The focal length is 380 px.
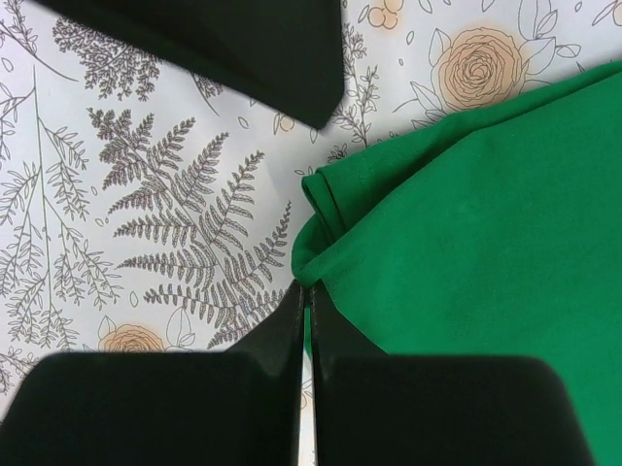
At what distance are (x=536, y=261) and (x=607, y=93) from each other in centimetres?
7.9

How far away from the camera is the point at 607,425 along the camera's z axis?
198 mm

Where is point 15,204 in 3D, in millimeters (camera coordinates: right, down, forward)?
(-160, -18, 204)

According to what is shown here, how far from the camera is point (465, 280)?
0.186m

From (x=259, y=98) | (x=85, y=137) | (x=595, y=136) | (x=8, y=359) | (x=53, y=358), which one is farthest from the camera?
(x=8, y=359)

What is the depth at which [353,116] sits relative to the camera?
0.183 meters

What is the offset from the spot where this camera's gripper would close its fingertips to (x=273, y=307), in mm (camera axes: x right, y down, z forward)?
(-19, 19, 61)

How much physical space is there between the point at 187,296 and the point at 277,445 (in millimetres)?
165

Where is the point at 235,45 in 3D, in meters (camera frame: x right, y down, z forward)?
(-0.015, -0.037, 0.073)

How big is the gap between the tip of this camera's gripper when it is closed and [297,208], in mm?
58

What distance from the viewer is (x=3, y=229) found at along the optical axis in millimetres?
208

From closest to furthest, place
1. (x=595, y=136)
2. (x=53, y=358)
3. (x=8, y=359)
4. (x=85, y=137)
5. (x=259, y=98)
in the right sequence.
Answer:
(x=53, y=358) < (x=259, y=98) < (x=595, y=136) < (x=85, y=137) < (x=8, y=359)

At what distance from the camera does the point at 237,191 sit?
19.5 cm

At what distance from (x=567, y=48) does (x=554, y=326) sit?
0.432 ft

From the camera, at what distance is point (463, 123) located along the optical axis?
0.171m

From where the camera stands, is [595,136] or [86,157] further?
[86,157]

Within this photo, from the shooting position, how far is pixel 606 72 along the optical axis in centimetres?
16.9

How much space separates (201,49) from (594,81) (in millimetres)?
180

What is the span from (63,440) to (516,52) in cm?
20.8

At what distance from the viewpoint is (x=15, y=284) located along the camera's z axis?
21.6 cm

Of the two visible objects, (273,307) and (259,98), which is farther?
(273,307)

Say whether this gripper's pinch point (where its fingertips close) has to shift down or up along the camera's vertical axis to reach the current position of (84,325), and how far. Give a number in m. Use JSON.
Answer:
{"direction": "down", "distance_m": 0.032}

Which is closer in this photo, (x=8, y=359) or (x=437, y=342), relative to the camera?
(x=437, y=342)

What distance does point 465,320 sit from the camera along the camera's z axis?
19.0 centimetres

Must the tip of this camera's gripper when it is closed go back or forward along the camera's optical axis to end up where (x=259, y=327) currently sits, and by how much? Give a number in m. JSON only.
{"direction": "back", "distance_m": 0.054}

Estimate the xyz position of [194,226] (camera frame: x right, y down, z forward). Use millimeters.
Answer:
(-61, -6, 201)

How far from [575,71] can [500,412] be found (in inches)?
7.84
